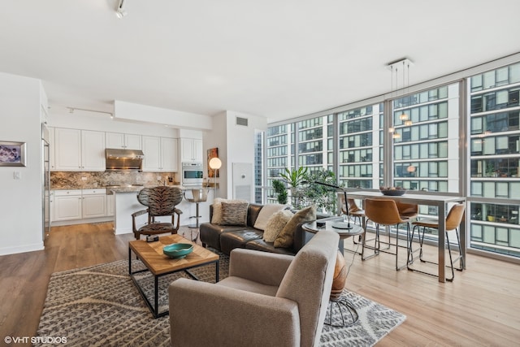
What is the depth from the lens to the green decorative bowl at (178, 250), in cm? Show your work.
Opposite edges: (162, 250), (192, 250)
Actual size parallel to the image plane ≈ 27.5 cm
Size in pixels = 192 − 162 = 30 px
Focal length ≈ 250 px
Depth = focal length × actual size / size in pixels = 250 × 27.5 / 30 = 229.2 cm
